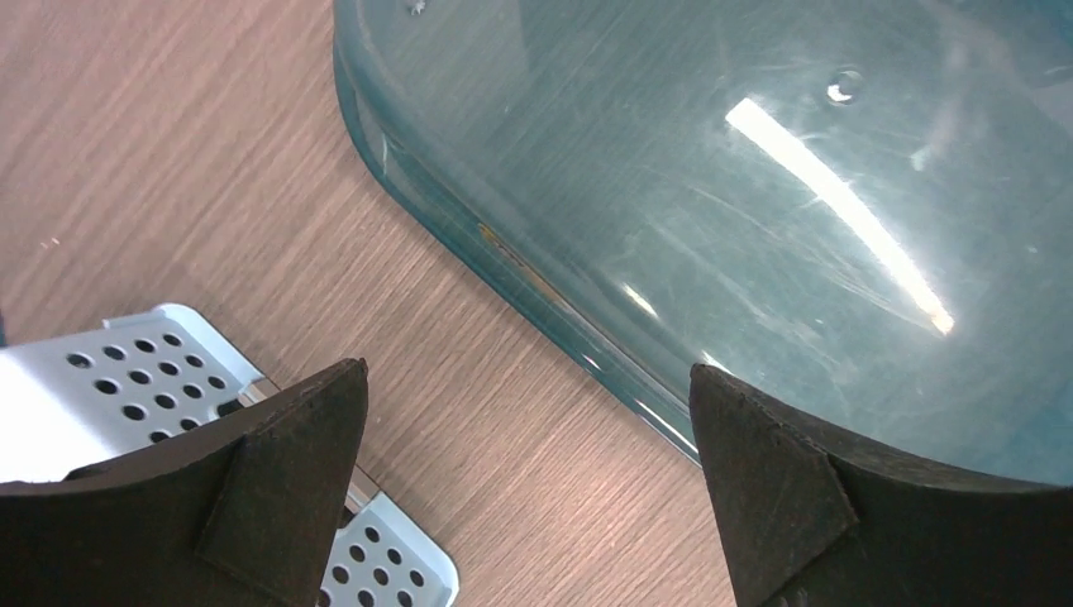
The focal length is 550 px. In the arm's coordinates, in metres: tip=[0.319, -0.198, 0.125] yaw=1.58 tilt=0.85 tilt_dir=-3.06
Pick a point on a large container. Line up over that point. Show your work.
Large container: pixel (747, 183)
Where the gripper would land: (550, 339)
Error right in the picture ≈ 0.090 m
Error up in the picture ≈ 0.071 m
Picture right, in the arm's axes = (cos(yaw), sin(yaw)) = (cos(1.58), sin(1.58)) = (-0.009, 1.000)
Picture up, in the arm's axes = (-sin(yaw), cos(yaw)) = (-1.000, -0.009)
Move = error right × picture right + error up × picture up = 0.090 × (-0.009, 1.000) + 0.071 × (-1.000, -0.009) = (-0.072, 0.089) m
Goal = tip + move = (0.319, -0.198) + (-0.072, 0.089) = (0.247, -0.109) m
Length of the move = √((-0.072)² + 0.089²) = 0.114 m
Lined up before the move (within 0.02 m)? 0.114 ≥ 0.02, so no
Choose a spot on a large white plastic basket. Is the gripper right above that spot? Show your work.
Large white plastic basket: pixel (117, 386)
Where the gripper would land: (550, 339)
Error right in the picture ≈ -0.167 m
Error up in the picture ≈ -0.015 m
Picture right, in the arm's axes = (cos(yaw), sin(yaw)) = (cos(1.58), sin(1.58)) = (-0.009, 1.000)
Picture up, in the arm's axes = (-sin(yaw), cos(yaw)) = (-1.000, -0.009)
Move = error right × picture right + error up × picture up = -0.167 × (-0.009, 1.000) + (-0.015) × (-1.000, -0.009) = (0.017, -0.167) m
Goal = tip + move = (0.319, -0.198) + (0.017, -0.167) = (0.336, -0.365) m
Length of the move = √(0.017² + (-0.167)²) = 0.168 m
Lined up (within 0.02 m)? 0.168 ≥ 0.02, so no
